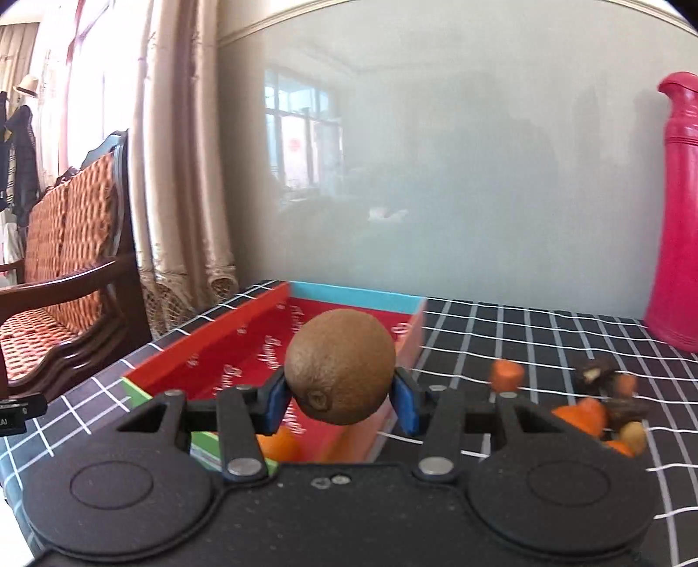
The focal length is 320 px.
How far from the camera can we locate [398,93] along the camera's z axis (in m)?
0.439

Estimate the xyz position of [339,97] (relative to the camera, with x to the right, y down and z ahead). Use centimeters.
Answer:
(-0.6, -33.7, 48.1)

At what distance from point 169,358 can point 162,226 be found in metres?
0.400

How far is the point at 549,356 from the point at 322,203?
43.4 cm

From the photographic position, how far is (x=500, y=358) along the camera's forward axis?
312mm

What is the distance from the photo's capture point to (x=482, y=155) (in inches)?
16.52

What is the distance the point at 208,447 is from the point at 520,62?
0.579 metres

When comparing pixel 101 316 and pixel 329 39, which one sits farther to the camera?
pixel 101 316

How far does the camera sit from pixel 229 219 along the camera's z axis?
667 millimetres

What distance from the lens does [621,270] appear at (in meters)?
0.364

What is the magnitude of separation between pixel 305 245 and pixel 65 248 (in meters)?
0.875

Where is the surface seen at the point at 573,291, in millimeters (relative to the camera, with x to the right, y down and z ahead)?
(358, -8, 412)

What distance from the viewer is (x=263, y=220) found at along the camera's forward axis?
0.629m

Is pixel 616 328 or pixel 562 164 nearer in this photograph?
pixel 616 328

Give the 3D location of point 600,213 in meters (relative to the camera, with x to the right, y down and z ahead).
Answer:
(0.383, -0.122, 0.360)

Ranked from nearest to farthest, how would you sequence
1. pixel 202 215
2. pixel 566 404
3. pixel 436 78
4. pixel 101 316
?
pixel 566 404 → pixel 436 78 → pixel 202 215 → pixel 101 316

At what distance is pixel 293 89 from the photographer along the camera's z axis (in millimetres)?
509

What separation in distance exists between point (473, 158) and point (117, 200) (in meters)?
0.754

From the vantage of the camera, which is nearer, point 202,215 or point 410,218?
point 410,218

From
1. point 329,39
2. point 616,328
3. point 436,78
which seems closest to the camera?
point 616,328

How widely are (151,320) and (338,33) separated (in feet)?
2.207

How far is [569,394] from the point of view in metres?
0.239

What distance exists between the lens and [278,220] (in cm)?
61.3
